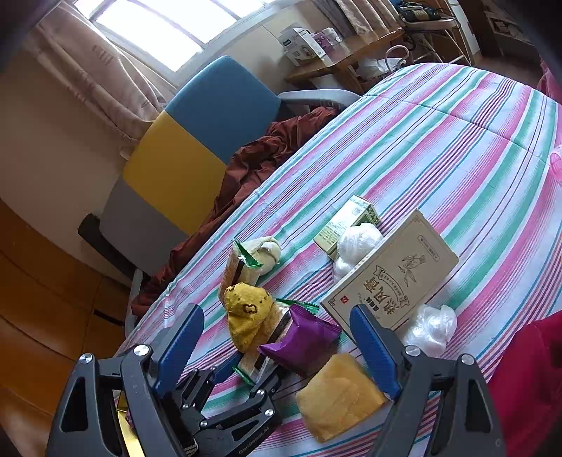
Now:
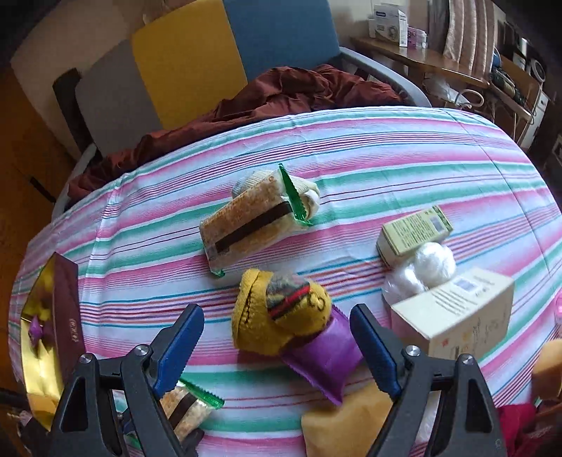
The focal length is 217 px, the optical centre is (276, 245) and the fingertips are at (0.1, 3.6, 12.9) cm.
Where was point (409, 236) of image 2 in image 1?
[332, 235]
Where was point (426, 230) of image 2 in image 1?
[347, 221]
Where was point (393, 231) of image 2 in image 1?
[320, 238]
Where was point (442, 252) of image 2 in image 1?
[357, 230]
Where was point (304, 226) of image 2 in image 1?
[258, 269]
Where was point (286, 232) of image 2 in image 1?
[252, 276]
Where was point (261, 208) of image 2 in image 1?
[234, 269]
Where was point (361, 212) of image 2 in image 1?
[312, 235]
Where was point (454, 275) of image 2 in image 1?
[378, 241]
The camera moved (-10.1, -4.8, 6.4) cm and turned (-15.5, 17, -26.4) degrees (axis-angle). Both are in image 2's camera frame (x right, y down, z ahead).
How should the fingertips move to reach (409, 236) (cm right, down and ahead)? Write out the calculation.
In image 1: (332, 235)
Lens distortion: too large to triangulate
Depth ≈ 15.2 cm
Right of the camera ≈ 10.8 cm
Down from the camera ≈ -0.7 cm
Offset = (right, down, depth) − fingertips = (10.8, -0.7, 15.2) − (0.1, 3.6, 12.9) = (10.7, -4.3, 2.3) cm
Between the fingers? no
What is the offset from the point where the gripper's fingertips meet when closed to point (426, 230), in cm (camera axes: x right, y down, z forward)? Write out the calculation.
In image 1: (347, 221)
Lens distortion: too large to triangulate
Depth ≈ 15.1 cm
Right of the camera ≈ 12.8 cm
Down from the camera ≈ -1.3 cm
Offset = (right, down, depth) − fingertips = (12.8, -1.3, 15.1) − (0.1, 3.6, 12.9) = (12.7, -4.9, 2.2) cm
Between the fingers? no
